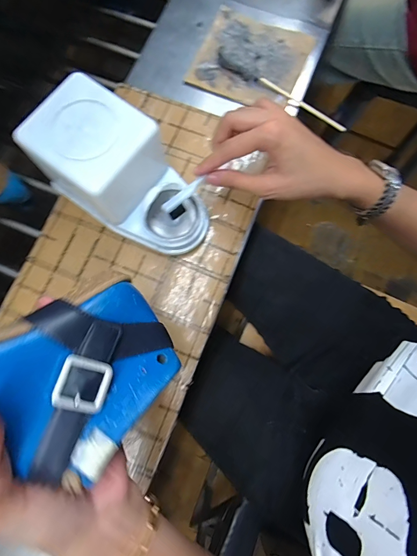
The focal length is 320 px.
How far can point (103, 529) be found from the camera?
0.656 feet

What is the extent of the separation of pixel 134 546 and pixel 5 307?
284 mm

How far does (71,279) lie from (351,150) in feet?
4.106

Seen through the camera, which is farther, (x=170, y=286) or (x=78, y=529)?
(x=170, y=286)

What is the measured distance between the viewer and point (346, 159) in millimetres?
316

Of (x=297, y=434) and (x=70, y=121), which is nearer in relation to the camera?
(x=70, y=121)

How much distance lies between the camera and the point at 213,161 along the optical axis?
0.312m

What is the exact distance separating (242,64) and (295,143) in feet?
0.738

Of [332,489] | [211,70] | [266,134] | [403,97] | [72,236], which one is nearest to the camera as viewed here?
[332,489]

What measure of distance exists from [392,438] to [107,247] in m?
0.332

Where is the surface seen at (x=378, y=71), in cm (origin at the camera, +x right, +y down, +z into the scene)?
(34.5, -42.2, 64.8)

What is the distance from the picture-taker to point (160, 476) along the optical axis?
105.3cm

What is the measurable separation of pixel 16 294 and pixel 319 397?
0.387 metres

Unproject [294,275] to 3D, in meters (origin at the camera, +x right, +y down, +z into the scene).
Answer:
(0.131, -0.004, 0.487)

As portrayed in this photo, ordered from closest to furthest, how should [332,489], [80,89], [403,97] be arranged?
[332,489], [80,89], [403,97]

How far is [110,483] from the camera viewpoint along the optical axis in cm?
20.9

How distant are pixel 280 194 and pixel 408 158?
127.6 centimetres

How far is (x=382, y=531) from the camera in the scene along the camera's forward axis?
0.182 metres

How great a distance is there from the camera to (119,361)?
20.8cm

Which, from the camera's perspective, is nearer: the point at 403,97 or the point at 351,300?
the point at 351,300

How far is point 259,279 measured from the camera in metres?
0.485

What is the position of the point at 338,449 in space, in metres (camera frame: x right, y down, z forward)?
(0.095, 0.126, 0.236)

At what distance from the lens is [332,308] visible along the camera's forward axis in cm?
46.5
